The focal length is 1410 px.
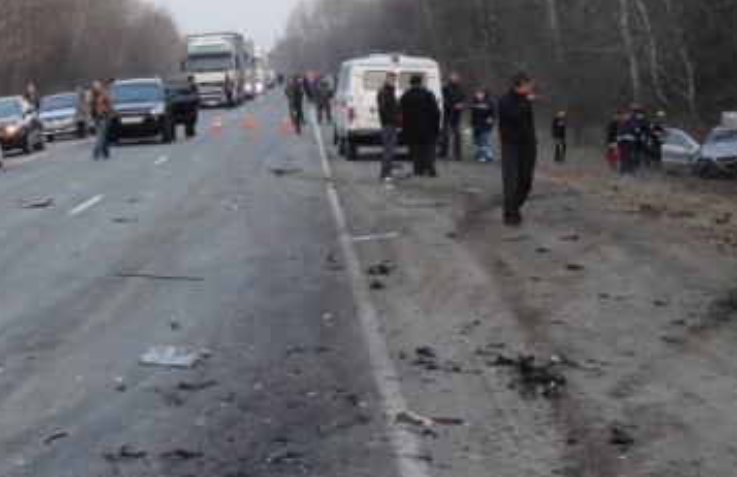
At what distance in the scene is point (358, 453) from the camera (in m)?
7.02

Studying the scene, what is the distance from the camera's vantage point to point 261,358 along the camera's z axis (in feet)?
31.2

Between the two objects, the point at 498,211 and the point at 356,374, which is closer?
the point at 356,374

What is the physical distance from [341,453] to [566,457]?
1.10 meters

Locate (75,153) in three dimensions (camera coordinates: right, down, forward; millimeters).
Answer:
(-7945, -2286, 37893)

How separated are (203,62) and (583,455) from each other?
6417 centimetres

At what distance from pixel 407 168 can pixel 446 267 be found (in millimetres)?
14118

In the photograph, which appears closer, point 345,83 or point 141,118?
point 345,83

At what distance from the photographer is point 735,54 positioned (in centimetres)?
3159

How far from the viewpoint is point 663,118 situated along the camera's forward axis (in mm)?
33321

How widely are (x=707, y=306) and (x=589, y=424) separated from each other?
3922mm

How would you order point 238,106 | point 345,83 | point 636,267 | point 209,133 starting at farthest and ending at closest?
1. point 238,106
2. point 209,133
3. point 345,83
4. point 636,267

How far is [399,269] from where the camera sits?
529 inches

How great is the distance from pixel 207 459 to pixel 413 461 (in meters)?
1.02

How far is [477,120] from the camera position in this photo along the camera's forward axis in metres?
29.6

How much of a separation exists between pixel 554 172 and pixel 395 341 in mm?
17466

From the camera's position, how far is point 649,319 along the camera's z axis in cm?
1074

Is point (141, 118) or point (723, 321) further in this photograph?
point (141, 118)

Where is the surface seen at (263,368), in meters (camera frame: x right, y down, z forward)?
(-0.68, 0.84, 9.18)

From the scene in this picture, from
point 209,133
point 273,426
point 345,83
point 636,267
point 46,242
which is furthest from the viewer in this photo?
point 209,133

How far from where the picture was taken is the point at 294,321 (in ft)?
35.7

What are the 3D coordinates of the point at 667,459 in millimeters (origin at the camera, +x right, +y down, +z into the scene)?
(1433, 1057, 6926)

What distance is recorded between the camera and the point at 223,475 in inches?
264
